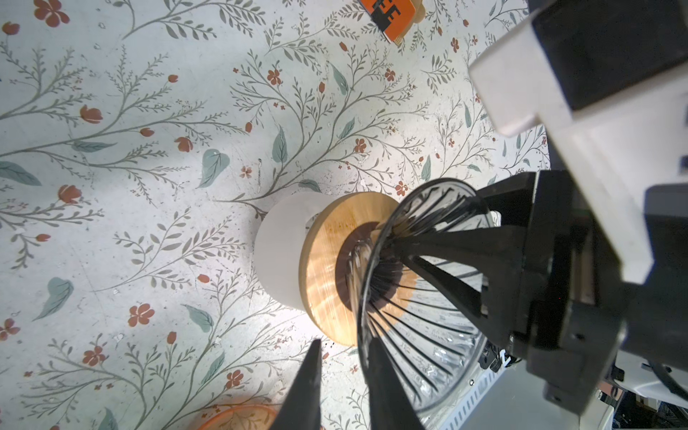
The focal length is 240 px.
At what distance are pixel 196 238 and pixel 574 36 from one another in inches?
9.46

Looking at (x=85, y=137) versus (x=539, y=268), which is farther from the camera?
(x=85, y=137)

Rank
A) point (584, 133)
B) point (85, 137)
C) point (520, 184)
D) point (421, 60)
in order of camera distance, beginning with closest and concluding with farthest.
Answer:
point (584, 133) → point (520, 184) → point (85, 137) → point (421, 60)

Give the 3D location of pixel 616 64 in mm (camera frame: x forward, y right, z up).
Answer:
(62, 71, 37)

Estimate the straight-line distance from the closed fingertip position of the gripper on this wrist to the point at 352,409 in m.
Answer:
0.258

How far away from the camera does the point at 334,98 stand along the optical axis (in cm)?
25.5

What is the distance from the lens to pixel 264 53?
0.219 meters

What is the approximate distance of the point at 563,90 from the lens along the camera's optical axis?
72 mm

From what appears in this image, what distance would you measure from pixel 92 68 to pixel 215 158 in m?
0.091

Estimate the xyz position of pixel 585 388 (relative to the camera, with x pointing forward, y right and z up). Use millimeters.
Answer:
(96, 97, -64)

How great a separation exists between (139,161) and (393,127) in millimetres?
249

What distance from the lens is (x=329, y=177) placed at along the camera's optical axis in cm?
25.7

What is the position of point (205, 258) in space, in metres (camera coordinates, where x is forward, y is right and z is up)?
(0.207, -0.119, -0.035)

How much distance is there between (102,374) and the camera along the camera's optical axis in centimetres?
17.9

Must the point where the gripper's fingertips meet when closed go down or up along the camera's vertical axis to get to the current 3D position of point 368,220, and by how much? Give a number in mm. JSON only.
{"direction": "up", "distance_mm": 47}

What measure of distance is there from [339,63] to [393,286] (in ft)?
0.711

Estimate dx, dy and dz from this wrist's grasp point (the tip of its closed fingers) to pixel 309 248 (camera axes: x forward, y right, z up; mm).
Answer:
(56, -21, 32)

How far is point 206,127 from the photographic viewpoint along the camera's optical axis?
7.93 inches

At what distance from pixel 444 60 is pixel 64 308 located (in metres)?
0.449

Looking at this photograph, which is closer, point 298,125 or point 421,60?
point 298,125

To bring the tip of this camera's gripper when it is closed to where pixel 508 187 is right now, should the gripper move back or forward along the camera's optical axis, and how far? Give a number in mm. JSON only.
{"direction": "forward", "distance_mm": 43}

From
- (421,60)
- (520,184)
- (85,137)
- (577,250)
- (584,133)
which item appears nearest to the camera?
(584,133)

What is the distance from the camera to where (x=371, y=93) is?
27.6 cm

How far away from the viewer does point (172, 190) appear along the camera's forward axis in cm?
19.3

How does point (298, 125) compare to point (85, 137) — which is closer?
point (85, 137)

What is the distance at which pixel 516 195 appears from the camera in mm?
134

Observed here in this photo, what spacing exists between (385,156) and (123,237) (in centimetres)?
25.4
